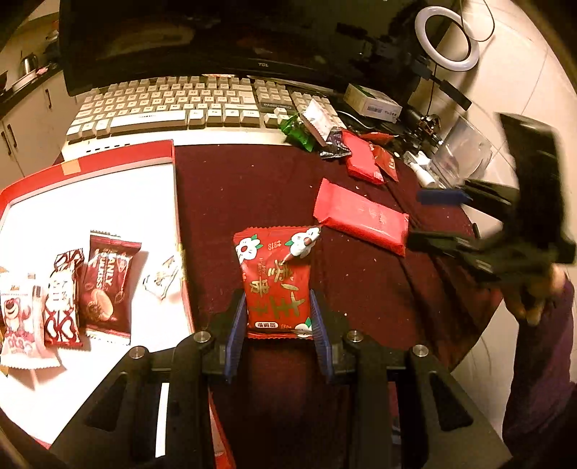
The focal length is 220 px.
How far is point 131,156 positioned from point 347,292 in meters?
0.241

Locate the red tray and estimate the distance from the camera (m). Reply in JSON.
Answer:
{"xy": [144, 204], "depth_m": 0.168}

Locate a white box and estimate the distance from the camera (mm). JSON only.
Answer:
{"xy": [371, 101], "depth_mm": 328}

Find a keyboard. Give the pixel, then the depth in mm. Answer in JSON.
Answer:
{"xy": [188, 105], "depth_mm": 242}

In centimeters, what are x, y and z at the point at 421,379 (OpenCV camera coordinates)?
(4.6, 4.5, 4.9)

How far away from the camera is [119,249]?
124 mm

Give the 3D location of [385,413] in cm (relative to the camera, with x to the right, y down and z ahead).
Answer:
(2.8, 4.6, 3.9)

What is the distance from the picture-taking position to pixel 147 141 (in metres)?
0.220

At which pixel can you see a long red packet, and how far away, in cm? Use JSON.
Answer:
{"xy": [361, 217], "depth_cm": 21.3}

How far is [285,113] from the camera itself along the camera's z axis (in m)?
0.288

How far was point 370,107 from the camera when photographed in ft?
1.111

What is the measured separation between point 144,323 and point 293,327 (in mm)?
95

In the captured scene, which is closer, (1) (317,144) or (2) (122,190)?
(2) (122,190)

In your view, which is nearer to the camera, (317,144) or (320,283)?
(320,283)

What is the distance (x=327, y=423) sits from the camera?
111 millimetres

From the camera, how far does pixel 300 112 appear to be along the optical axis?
0.311m

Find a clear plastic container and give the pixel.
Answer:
[465, 152]

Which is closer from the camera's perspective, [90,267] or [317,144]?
[90,267]

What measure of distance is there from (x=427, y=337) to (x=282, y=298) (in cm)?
17.1

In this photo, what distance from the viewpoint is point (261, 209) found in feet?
0.673

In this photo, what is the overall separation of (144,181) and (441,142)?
506mm

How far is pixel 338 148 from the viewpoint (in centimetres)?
27.8

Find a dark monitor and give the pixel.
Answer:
(216,36)
